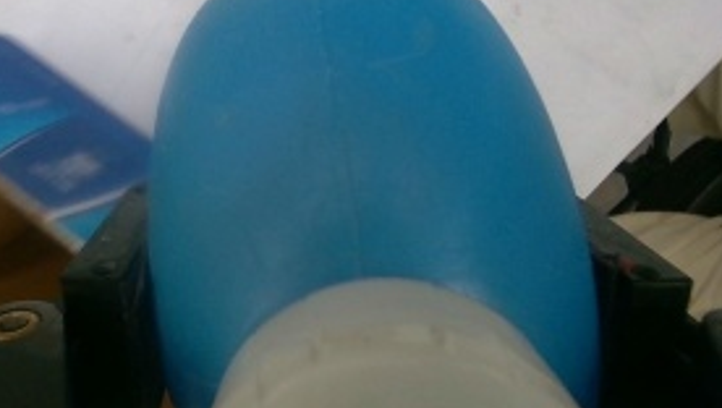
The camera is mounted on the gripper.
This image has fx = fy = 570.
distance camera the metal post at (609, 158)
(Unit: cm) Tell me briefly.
No metal post in view, so I can't say.

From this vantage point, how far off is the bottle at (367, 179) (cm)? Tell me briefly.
About 6.9 centimeters.

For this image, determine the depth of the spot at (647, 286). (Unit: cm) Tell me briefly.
Approximately 7.9 centimeters.

